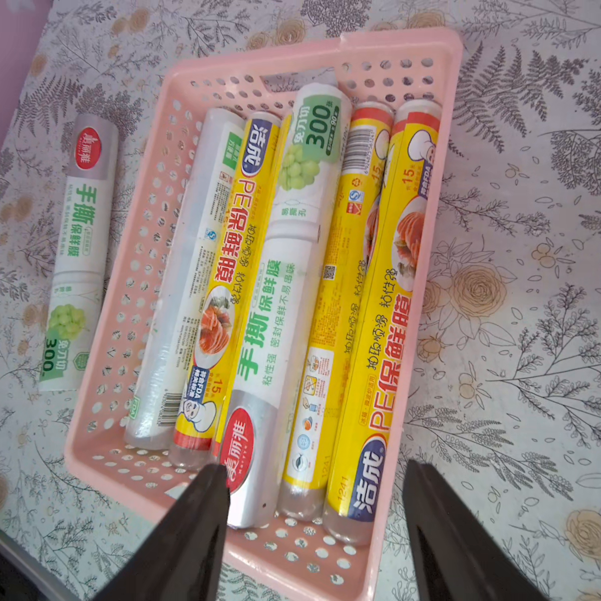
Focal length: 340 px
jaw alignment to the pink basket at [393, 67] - 0.058 m right / 0.117 m up
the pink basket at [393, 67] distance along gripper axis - 0.232 m
